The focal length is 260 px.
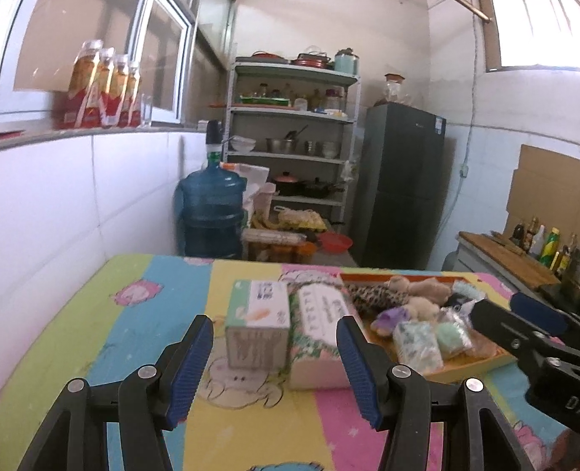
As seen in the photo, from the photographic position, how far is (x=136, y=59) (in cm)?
55.1

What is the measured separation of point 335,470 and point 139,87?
795mm

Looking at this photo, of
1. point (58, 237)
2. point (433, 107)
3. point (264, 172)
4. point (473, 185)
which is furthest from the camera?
point (433, 107)

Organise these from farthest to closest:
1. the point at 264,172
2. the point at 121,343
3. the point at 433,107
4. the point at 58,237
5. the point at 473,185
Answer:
the point at 433,107
the point at 473,185
the point at 264,172
the point at 58,237
the point at 121,343

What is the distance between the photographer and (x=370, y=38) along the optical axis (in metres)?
1.87

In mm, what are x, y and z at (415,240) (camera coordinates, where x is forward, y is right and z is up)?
(2072, 1093, -26)

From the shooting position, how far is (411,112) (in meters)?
1.65

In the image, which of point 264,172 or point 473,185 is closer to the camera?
point 264,172

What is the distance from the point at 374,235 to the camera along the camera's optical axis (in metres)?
2.01

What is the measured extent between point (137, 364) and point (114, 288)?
18.3 centimetres

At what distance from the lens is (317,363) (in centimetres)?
21.9

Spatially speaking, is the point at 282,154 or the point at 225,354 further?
the point at 282,154

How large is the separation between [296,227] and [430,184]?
123.8 centimetres

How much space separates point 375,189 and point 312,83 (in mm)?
1093

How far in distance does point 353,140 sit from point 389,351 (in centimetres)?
185.3

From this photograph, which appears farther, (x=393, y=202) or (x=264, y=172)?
(x=393, y=202)

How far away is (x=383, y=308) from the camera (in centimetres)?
34.7

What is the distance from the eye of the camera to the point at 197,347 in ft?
0.30

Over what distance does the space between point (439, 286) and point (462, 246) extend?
1.06m

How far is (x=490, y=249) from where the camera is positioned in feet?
3.21

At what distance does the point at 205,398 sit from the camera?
0.21 metres

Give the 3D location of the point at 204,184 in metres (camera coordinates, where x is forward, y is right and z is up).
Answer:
(0.949, -0.325, 0.200)

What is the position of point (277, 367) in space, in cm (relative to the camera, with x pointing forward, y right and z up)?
(25.8, -1.3, -14.3)
